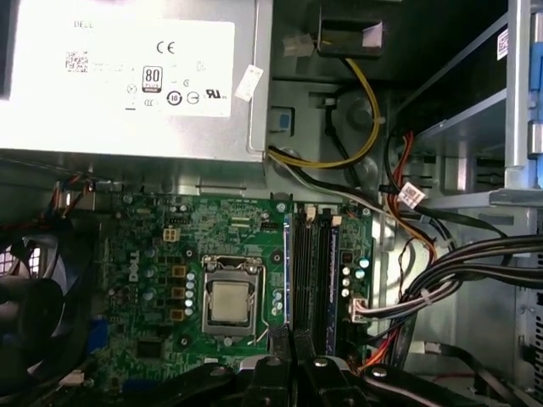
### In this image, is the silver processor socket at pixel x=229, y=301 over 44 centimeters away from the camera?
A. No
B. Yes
A

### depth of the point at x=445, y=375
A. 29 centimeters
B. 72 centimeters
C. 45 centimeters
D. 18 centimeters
A

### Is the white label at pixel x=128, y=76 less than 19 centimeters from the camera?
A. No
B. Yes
B

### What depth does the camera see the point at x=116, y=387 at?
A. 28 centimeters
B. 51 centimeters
A

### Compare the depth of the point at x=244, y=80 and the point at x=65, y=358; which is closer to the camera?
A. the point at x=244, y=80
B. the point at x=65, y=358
A

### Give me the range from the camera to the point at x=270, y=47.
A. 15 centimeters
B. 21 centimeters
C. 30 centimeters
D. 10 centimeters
A

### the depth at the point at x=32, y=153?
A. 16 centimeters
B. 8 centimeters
A

